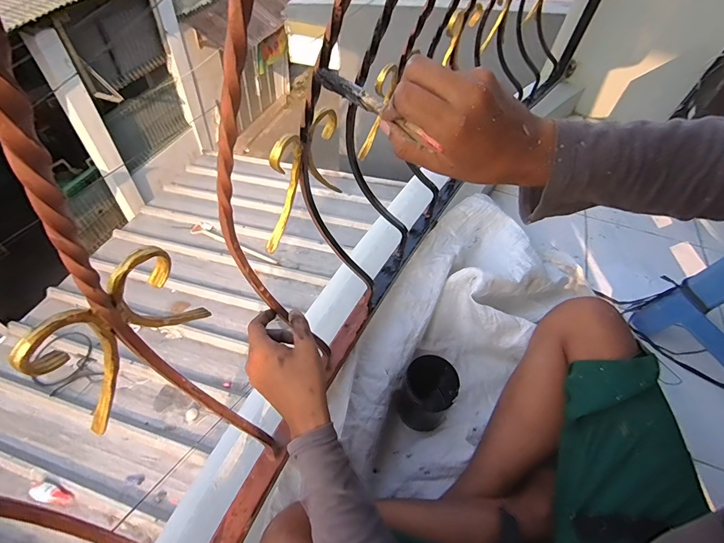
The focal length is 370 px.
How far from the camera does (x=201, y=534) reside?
1.519 ft

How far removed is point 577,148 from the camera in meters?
0.292

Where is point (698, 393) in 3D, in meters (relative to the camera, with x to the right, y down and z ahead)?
(0.669, 0.243, 0.731)

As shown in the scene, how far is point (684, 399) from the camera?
71.9cm

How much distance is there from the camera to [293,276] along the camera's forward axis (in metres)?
2.177

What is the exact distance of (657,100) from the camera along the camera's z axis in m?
1.260

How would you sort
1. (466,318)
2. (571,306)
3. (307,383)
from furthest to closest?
(466,318)
(571,306)
(307,383)

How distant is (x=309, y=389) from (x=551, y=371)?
40.0cm

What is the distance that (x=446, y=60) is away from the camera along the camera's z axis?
0.760 metres

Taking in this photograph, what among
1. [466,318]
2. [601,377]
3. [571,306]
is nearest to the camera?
[601,377]

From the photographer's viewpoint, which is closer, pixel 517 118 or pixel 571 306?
pixel 517 118

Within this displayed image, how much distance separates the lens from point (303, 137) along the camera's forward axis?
1.397 feet

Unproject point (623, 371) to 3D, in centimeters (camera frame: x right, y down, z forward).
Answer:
(35.9, 13.7, 50.5)

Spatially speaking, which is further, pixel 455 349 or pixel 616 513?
pixel 455 349

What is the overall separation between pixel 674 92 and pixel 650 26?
0.771ft

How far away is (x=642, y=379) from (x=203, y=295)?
2.008m

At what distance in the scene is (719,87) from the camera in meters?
0.992

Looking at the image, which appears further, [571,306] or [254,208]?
[254,208]

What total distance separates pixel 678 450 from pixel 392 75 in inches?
26.17

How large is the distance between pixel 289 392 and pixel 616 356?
0.479 metres

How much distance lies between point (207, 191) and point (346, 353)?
241.4 centimetres

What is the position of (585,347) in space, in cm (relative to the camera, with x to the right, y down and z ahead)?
(33.8, 11.5, 55.7)

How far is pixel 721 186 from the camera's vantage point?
11.58 inches
